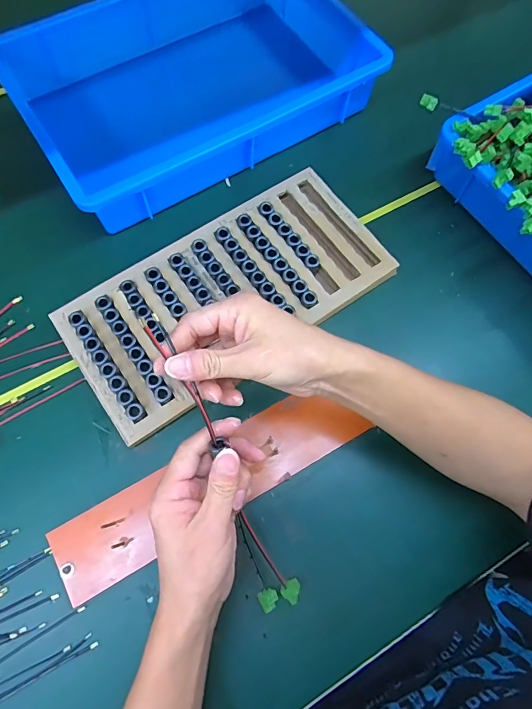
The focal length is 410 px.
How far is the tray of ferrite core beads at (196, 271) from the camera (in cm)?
47.2
